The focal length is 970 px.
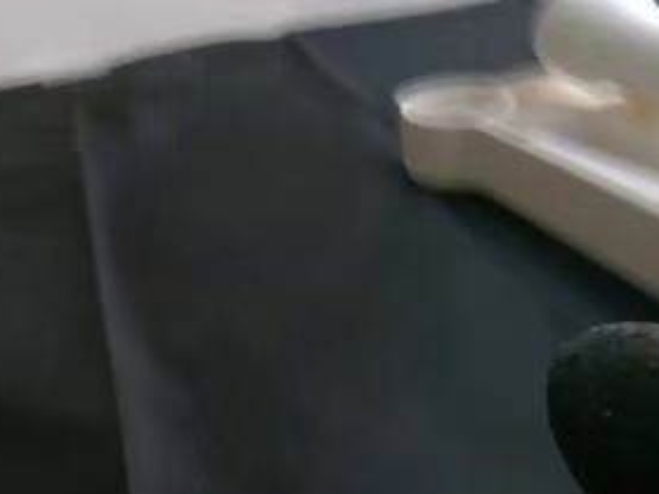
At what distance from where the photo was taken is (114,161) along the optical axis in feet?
1.906

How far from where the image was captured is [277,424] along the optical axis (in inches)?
13.54

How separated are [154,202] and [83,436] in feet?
0.670

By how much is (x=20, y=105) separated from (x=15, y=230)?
0.234 m

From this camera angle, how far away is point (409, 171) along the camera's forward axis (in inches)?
20.33

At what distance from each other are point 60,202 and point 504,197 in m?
0.241

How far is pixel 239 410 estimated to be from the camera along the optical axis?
352mm

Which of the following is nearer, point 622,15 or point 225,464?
point 225,464

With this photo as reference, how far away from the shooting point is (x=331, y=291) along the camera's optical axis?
0.425 metres

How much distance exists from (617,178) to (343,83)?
0.310 m

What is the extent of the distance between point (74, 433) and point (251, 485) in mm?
74

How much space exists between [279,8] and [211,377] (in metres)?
0.470

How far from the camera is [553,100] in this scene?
0.499 meters

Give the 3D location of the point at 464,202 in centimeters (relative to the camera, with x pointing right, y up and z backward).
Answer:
(6.6, 2.2, -49.5)

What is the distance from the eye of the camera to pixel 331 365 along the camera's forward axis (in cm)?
37.7

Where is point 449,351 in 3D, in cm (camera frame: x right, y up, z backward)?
(4.6, -4.0, -38.2)

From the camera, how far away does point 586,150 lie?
478mm

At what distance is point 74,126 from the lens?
65.4 centimetres

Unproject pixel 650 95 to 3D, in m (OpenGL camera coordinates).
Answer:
(0.141, 0.067, -0.451)

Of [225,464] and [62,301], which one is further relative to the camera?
[62,301]
